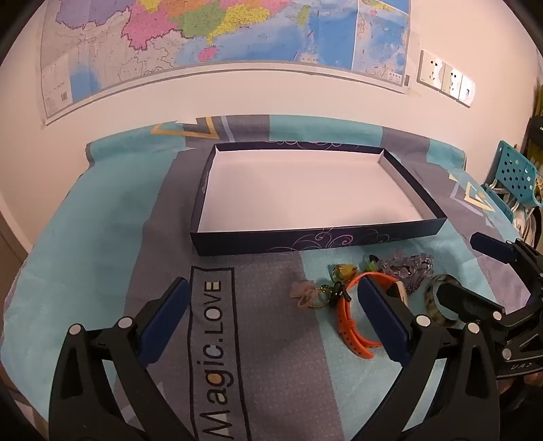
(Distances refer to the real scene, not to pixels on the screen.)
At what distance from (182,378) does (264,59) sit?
17.75 inches

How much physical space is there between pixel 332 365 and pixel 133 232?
23.7cm

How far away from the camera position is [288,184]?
27.4 cm

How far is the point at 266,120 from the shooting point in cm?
36.8

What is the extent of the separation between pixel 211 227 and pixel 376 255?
17.6 cm

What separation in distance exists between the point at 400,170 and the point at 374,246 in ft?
0.56

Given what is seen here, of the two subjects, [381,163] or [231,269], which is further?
[381,163]

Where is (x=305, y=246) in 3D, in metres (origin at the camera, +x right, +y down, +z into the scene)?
(0.030, 0.025, 0.193)

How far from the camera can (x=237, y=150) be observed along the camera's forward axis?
12.13 inches

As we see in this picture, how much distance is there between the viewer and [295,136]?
390 mm

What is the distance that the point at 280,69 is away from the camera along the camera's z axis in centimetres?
31.5

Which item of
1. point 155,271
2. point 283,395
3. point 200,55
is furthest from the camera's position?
point 200,55

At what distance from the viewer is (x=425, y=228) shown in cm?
20.2

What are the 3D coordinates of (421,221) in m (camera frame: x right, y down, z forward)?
(0.166, 0.003, 0.192)

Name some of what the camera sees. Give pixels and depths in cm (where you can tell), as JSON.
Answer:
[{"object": "purple bead bracelet", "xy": [409, 268]}, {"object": "orange-strapped watch", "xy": [346, 326], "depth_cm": 13.0}, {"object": "teal perforated chair", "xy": [516, 173]}, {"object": "dark mottled bangle", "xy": [433, 300]}, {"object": "dark blue box", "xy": [316, 242], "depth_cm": 19.1}]

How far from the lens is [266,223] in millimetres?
221

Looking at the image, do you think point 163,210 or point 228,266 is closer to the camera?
point 228,266

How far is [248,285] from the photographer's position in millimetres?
170
